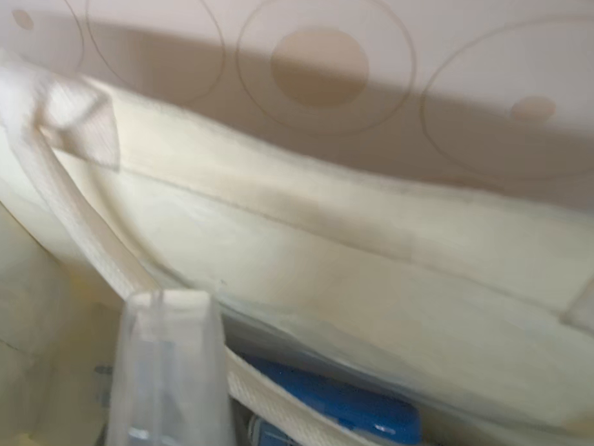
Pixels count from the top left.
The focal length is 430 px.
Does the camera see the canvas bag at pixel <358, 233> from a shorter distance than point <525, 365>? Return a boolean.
True
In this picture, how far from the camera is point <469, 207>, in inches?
4.7 inches
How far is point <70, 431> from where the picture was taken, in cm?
31.5 centimeters
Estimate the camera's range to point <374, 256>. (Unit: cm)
13.8 centimeters
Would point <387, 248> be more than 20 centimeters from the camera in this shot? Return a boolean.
False
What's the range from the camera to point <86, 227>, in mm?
129 millimeters
